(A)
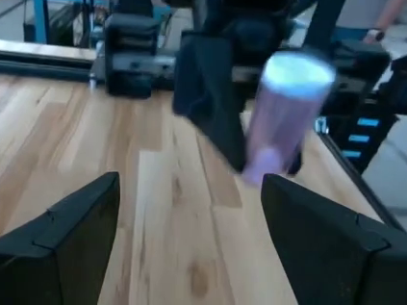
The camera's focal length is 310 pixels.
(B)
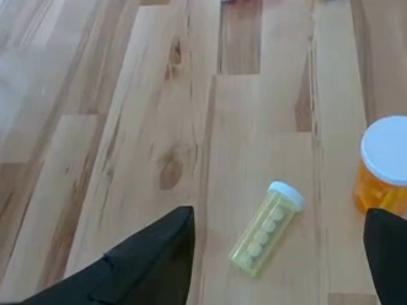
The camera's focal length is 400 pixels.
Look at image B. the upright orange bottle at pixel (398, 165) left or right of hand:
right
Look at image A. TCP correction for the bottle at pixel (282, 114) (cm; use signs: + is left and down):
-4, -2
